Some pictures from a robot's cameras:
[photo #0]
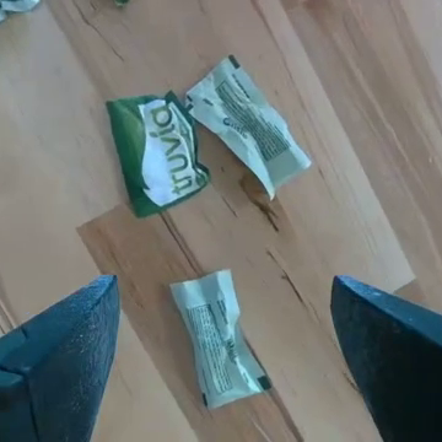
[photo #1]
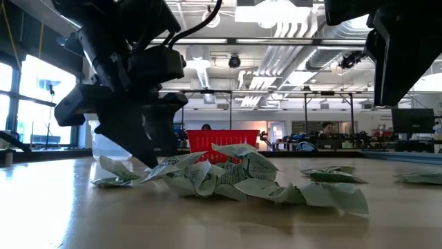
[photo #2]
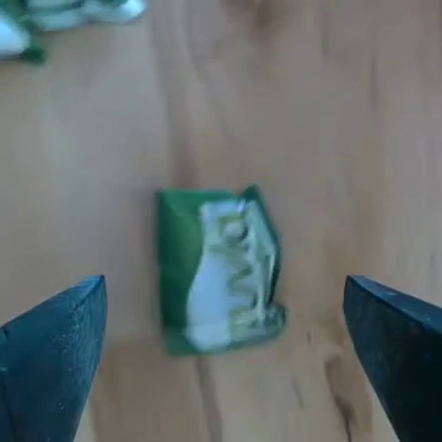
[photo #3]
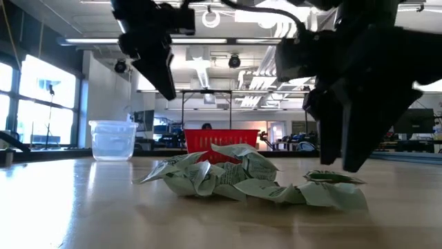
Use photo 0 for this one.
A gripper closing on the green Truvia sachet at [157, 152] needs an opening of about 35 mm.
